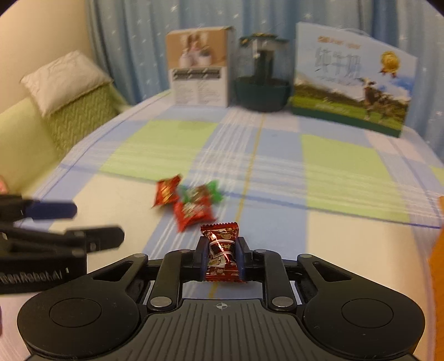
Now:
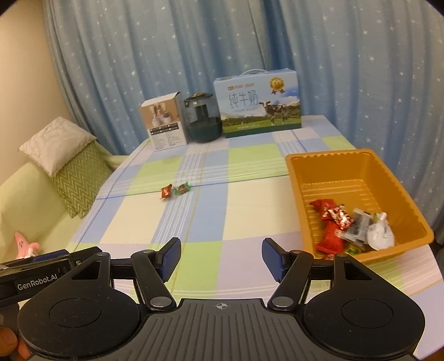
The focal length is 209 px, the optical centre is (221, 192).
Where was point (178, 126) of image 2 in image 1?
[221, 74]
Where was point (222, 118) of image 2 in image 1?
[298, 81]
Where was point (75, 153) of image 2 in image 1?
[80, 94]
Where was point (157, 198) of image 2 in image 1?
[146, 199]
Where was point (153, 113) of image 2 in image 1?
[185, 47]
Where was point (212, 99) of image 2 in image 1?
[287, 48]
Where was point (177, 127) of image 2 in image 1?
[218, 75]
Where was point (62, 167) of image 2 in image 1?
[61, 108]
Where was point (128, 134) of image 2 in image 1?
[151, 84]
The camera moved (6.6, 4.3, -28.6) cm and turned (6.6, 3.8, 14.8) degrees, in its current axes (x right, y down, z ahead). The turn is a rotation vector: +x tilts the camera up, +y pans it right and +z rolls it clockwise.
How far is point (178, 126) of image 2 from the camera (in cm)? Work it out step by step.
Same point in image 1: (221, 74)
Lens distortion: too large to triangulate
Depth ≈ 69.4 cm
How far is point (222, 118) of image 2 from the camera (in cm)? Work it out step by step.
Same point in image 1: (298, 81)
Lens distortion: too large to triangulate
Depth ≈ 66.7 cm
